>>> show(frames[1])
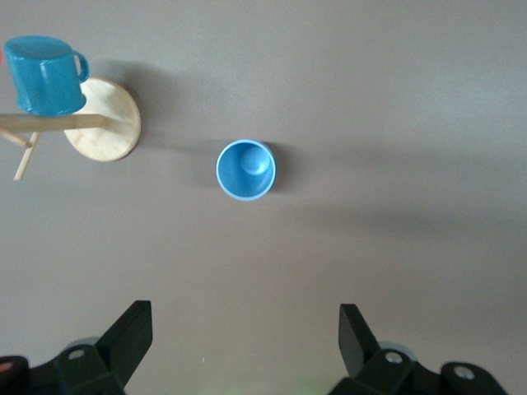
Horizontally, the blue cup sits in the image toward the left.
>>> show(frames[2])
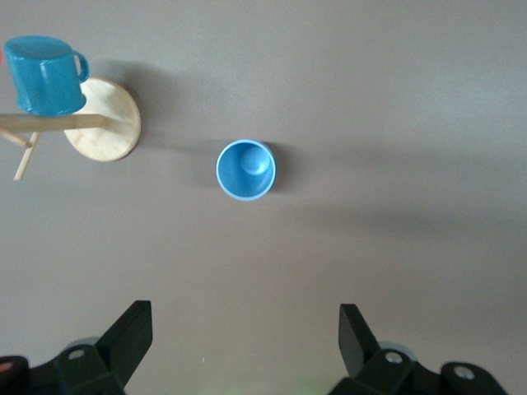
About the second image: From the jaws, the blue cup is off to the left as seen in the photo.
